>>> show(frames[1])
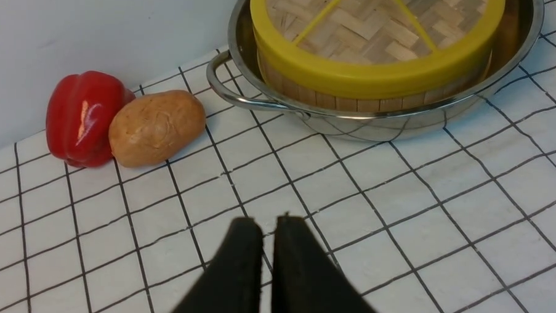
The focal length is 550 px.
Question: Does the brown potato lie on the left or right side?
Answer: left

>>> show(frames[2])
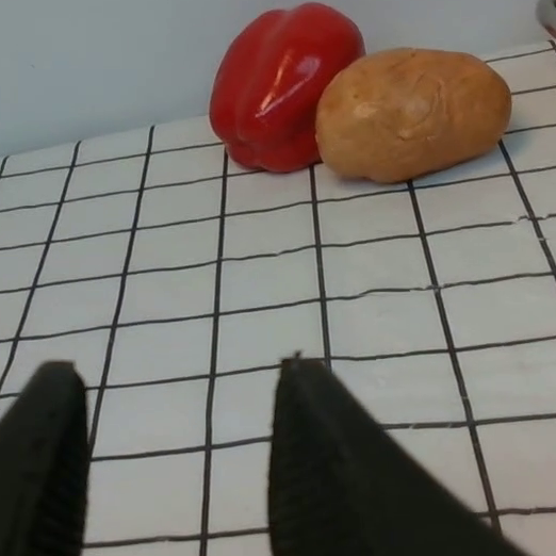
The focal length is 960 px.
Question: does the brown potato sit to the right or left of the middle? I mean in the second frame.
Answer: right

